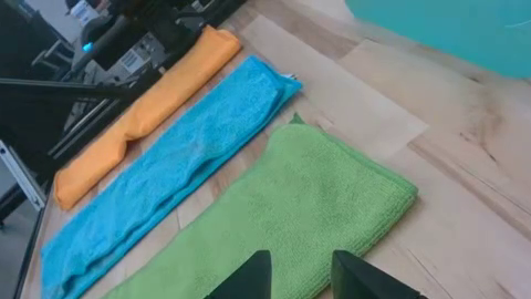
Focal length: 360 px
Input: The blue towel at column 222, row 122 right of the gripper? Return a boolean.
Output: false
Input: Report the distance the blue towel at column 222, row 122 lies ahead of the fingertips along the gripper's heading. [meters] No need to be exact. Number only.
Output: 0.33
